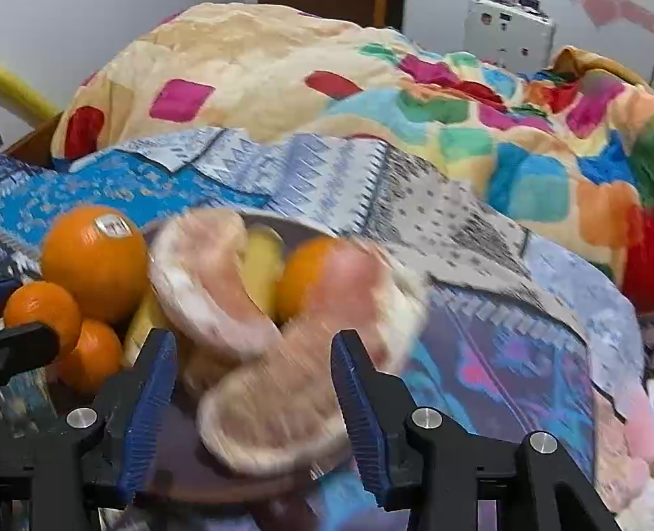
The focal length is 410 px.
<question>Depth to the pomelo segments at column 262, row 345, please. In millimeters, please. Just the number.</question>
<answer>158</answer>
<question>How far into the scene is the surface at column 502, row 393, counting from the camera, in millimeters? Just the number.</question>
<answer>213</answer>
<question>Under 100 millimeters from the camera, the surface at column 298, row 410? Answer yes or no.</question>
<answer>No.</answer>
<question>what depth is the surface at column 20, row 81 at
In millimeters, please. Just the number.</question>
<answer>963</answer>
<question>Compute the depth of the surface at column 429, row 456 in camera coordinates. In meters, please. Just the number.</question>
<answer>0.073</answer>
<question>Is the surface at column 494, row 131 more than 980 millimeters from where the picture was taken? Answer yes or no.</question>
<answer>No.</answer>
